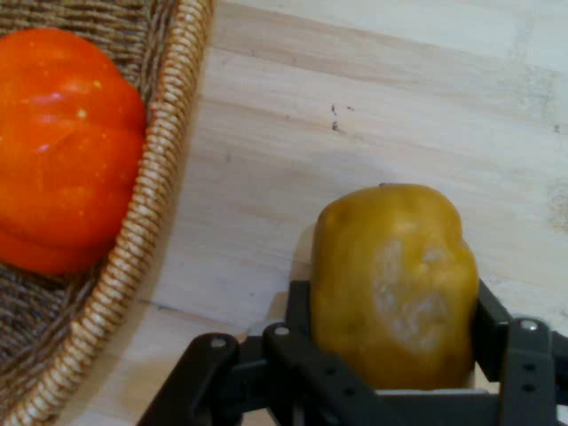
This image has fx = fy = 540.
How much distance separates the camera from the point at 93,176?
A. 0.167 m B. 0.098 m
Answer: A. 0.167 m
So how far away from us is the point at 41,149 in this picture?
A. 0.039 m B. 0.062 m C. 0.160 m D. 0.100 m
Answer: C. 0.160 m
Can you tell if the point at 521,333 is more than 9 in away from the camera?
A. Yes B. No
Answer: B. No
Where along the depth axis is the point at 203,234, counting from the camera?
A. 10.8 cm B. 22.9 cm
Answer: B. 22.9 cm
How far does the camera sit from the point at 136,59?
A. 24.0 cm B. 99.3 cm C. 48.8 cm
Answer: A. 24.0 cm
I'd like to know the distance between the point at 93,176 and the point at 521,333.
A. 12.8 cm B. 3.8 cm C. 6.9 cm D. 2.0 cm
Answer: A. 12.8 cm
